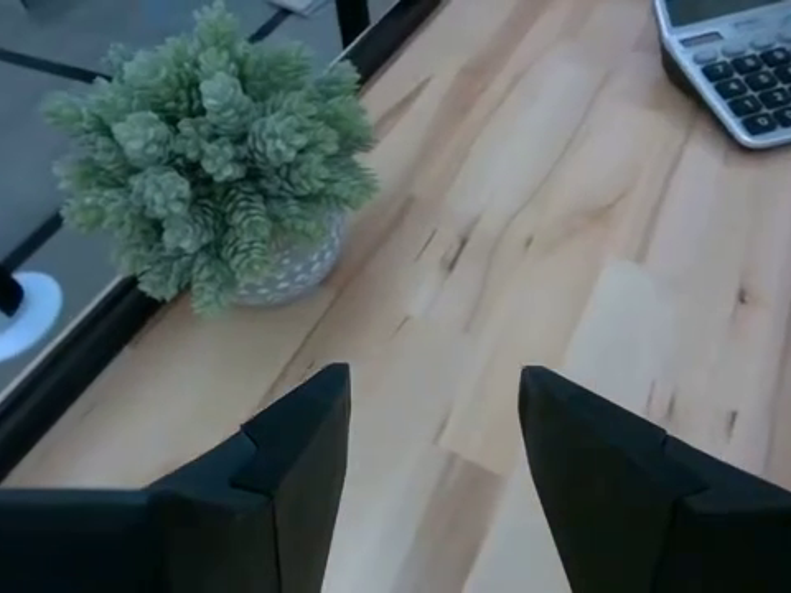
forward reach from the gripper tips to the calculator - 32.0 cm.
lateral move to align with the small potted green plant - Left by 8.6 cm.
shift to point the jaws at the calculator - Right by 25.1 cm; up by 9.3 cm.
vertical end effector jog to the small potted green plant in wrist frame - Up by 3.0 cm.
